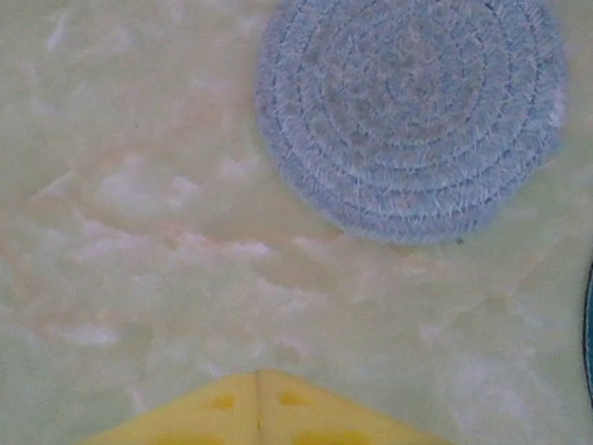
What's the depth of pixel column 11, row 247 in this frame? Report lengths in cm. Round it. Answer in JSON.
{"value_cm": 21}
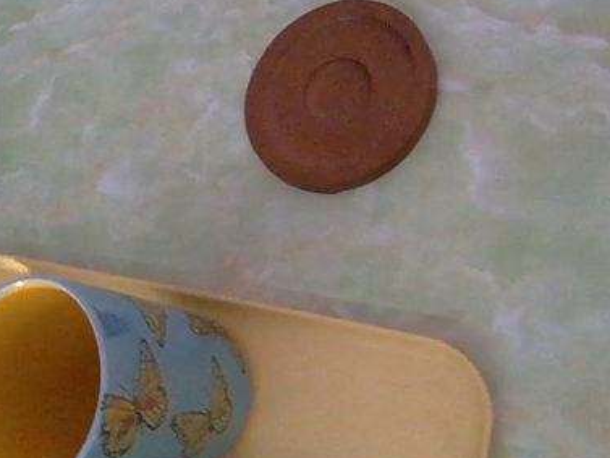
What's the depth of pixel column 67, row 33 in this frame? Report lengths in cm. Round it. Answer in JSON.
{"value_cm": 46}
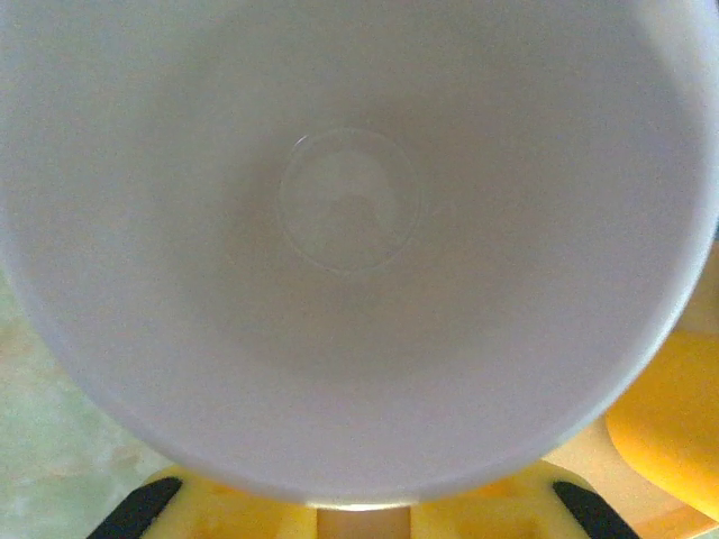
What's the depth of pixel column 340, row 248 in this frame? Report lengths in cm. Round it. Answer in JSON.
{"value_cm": 15}
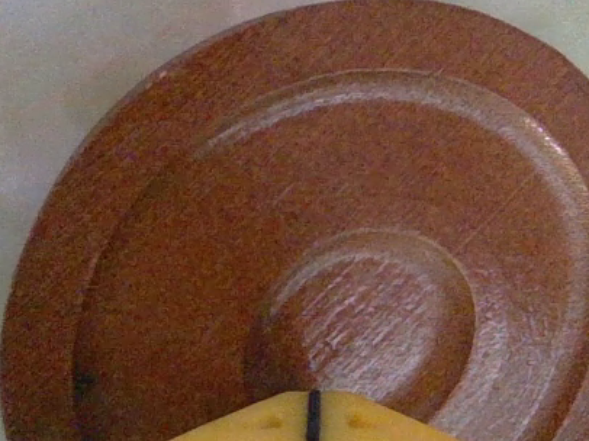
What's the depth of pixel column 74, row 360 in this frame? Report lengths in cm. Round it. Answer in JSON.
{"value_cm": 8}
